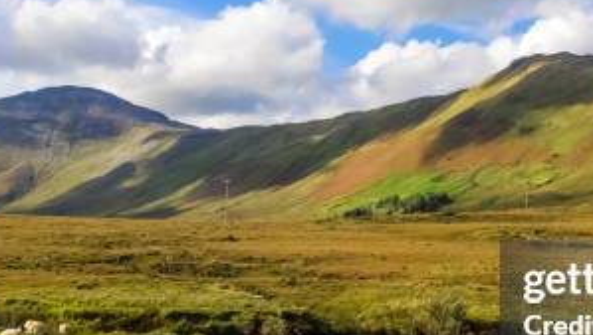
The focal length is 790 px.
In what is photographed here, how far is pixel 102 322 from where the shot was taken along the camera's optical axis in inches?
1868

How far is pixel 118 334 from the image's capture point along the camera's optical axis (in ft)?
145

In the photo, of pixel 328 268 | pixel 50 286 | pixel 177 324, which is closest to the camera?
pixel 177 324

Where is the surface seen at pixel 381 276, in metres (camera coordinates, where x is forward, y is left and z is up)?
(69.82, -7.61, -9.73)

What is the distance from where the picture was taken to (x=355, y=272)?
7284 centimetres

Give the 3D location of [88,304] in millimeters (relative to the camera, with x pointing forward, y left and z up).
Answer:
(52026, 13064, -8736)

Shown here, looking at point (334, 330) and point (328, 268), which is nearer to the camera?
point (334, 330)

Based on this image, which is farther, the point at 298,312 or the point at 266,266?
the point at 266,266

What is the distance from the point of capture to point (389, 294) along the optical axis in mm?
58384

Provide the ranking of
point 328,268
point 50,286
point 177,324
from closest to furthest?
point 177,324 < point 50,286 < point 328,268

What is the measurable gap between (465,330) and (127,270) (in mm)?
39005

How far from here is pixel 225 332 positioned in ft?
154

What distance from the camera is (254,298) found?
2213 inches

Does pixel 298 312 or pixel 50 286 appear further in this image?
pixel 50 286

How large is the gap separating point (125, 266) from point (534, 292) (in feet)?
140

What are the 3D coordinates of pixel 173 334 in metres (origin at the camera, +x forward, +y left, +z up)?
(45.05, 6.75, -9.32)

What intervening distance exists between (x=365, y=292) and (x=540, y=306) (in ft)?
46.6

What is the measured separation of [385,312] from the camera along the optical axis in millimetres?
51337

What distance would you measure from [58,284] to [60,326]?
19.5m

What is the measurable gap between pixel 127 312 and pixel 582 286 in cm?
2879

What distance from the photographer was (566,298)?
5202 centimetres

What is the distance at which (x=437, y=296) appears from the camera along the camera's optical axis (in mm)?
52063

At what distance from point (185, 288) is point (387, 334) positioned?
61.3ft
